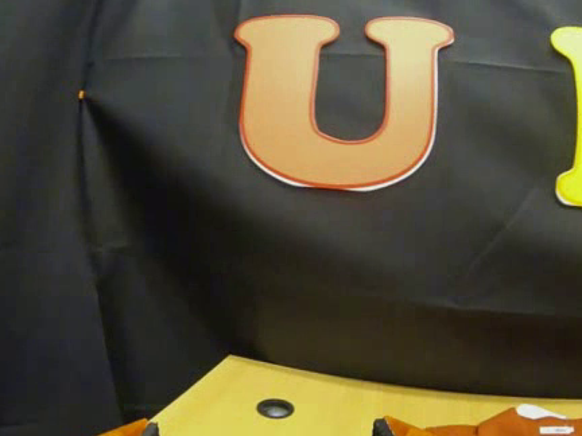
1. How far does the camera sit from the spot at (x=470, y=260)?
Approx. 0.513 m
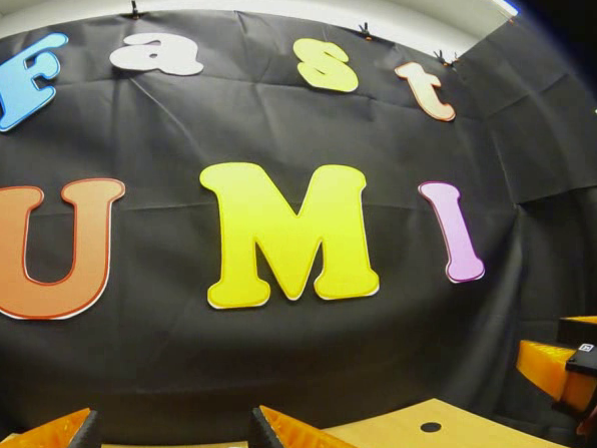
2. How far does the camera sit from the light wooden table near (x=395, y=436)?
Approx. 0.508 m
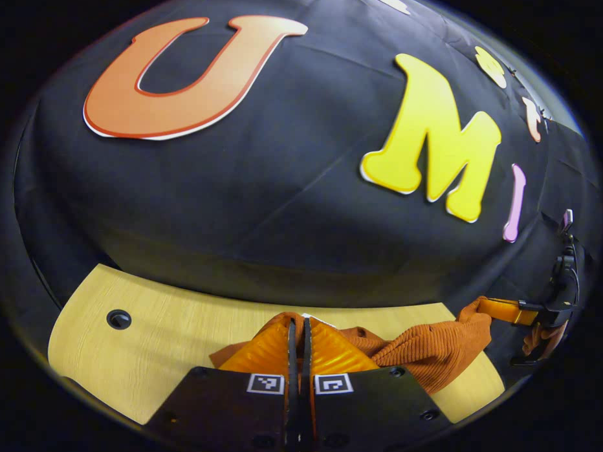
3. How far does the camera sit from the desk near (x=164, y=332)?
Approx. 0.247 m
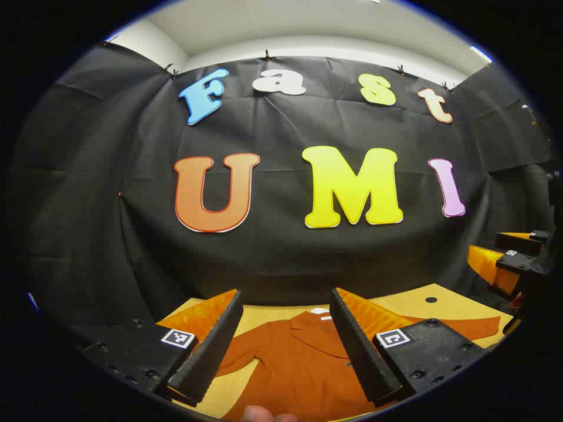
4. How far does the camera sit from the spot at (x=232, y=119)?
Approx. 0.606 m
